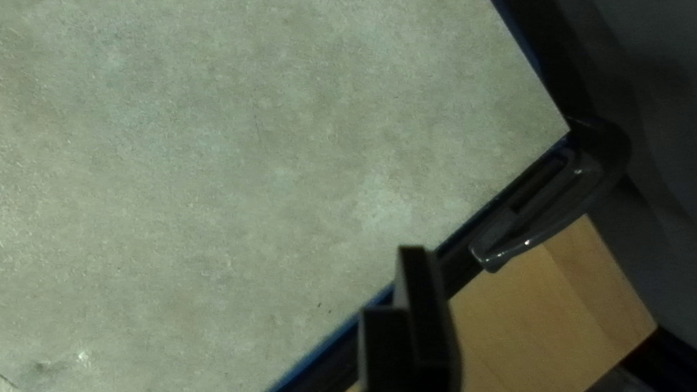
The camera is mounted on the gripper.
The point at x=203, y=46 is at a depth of 35.6 cm.
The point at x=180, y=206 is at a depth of 37.3 cm.
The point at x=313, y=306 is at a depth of 41.1 cm.
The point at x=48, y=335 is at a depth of 36.9 cm.
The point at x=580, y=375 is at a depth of 48.9 cm.
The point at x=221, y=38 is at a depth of 35.7 cm.
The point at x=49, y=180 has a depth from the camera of 35.0 cm.
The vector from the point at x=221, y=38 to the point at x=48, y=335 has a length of 16.7 cm.
